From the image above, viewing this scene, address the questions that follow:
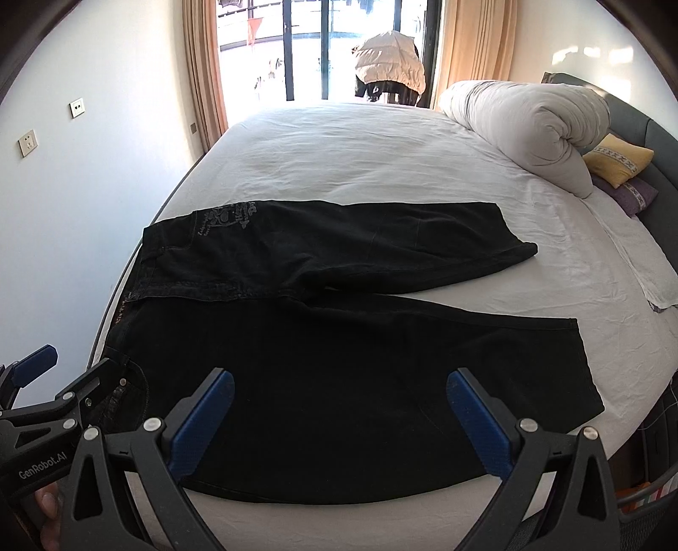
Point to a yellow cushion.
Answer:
[618,159]

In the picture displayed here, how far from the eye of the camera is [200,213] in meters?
0.405

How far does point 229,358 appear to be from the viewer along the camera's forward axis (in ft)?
0.849

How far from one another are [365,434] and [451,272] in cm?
26.0

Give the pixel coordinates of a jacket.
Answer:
(390,63)

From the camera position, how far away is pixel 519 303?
34.8cm

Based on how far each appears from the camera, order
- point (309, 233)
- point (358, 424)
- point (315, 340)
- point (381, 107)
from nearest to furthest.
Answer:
point (358, 424), point (315, 340), point (309, 233), point (381, 107)

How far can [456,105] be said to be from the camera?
1022 mm

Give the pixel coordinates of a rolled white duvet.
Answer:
(521, 126)

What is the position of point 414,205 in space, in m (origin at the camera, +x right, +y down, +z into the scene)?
(0.147, -0.172, 0.475)

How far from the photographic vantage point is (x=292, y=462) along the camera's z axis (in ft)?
0.663

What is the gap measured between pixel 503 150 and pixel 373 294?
978mm

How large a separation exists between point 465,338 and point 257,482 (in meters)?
0.281

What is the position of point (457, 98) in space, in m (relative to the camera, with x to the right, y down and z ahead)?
(0.633, -1.046, 1.005)

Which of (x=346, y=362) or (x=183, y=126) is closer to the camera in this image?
(x=346, y=362)

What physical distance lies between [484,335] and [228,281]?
337 mm

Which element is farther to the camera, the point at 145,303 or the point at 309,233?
the point at 309,233

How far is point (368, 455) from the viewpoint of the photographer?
0.684 feet

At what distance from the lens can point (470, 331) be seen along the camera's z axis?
0.301m

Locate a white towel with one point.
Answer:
(644, 271)

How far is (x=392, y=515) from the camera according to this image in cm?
17.5
